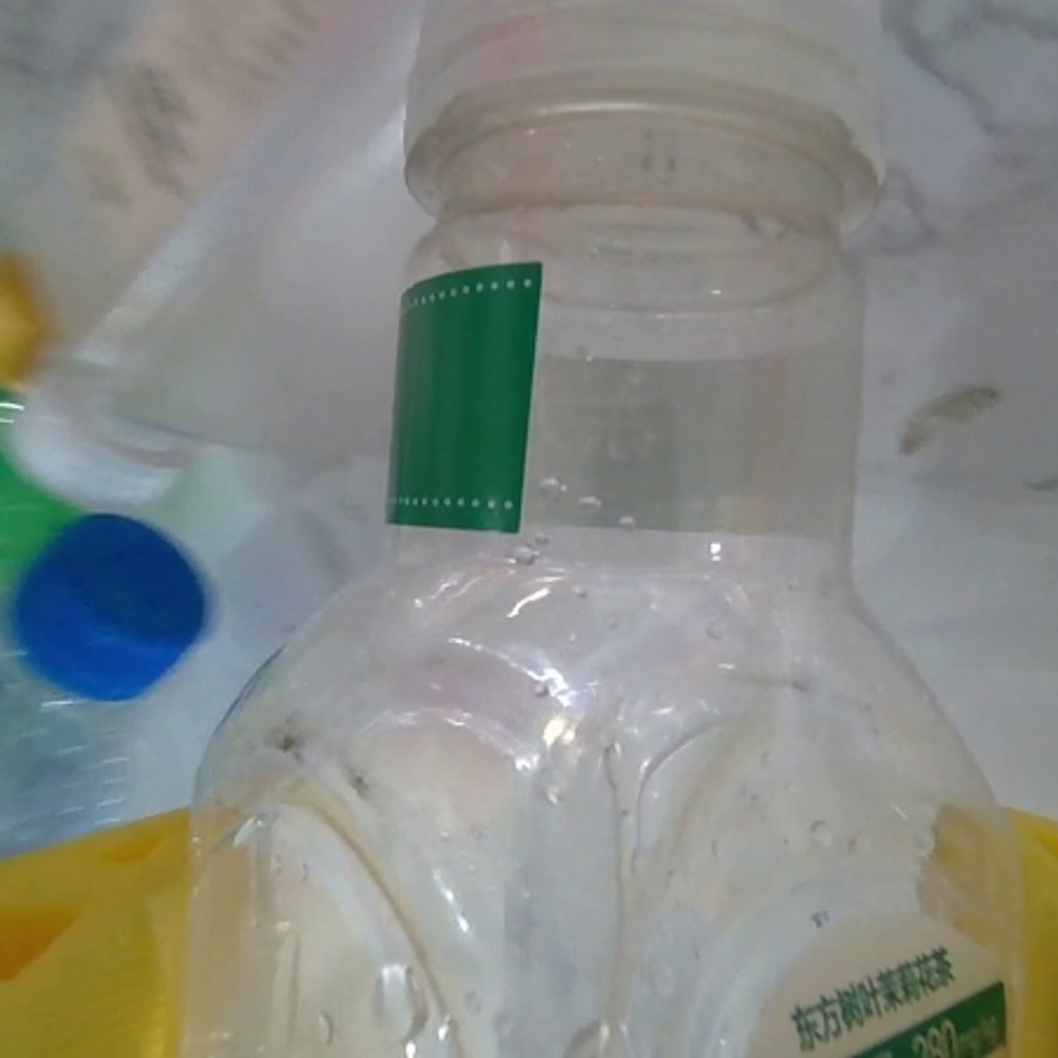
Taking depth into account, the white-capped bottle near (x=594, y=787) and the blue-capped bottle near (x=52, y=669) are thirteen centimetres apart.
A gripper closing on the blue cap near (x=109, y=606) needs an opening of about three centimetres.
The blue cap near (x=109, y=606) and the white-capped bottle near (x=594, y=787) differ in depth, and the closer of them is the white-capped bottle.
